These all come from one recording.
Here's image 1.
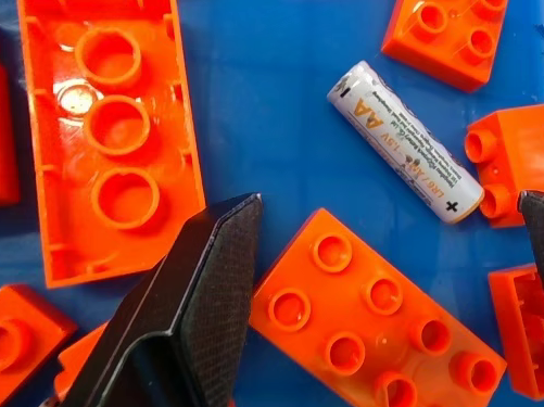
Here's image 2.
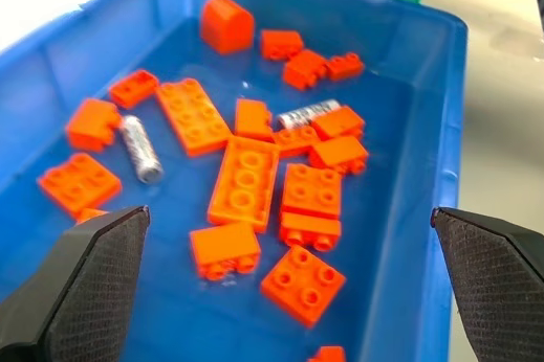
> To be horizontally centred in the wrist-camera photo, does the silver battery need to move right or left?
Right
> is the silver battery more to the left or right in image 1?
Right
